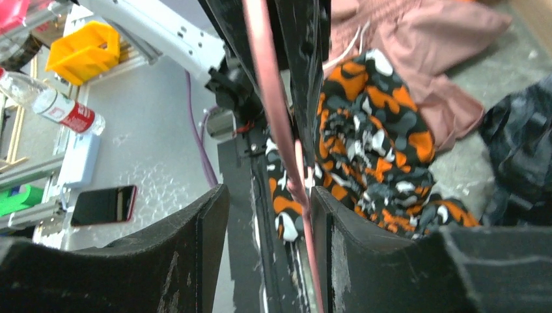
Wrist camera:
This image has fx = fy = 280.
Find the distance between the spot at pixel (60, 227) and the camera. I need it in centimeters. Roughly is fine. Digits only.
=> 60
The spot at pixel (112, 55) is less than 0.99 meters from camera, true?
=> yep
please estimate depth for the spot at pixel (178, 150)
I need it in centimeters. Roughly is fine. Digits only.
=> 59
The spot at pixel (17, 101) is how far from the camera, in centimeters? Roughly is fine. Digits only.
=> 55
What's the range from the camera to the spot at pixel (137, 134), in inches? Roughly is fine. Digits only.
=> 25
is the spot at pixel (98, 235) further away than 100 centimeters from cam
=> nope
